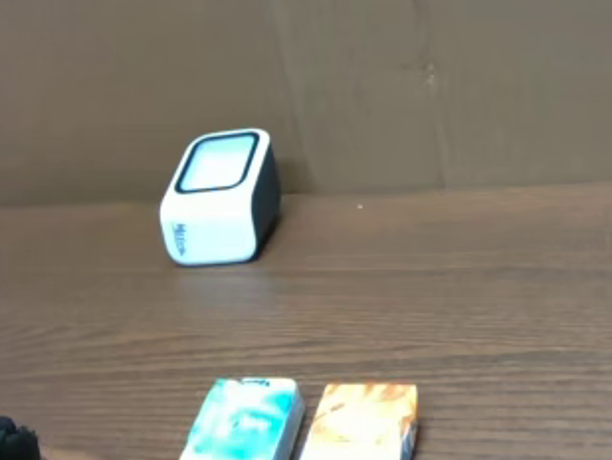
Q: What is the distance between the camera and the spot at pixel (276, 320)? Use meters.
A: It's 0.493 m away.
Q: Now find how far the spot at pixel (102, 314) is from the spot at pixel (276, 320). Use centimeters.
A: Roughly 16.6 cm in a straight line.
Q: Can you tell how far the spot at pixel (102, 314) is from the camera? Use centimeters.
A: 56.4 cm from the camera.
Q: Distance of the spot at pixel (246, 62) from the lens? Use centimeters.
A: 67.3 cm or so.
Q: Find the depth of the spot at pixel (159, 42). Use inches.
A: That's 27.7 in.
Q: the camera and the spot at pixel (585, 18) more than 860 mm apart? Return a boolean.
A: false
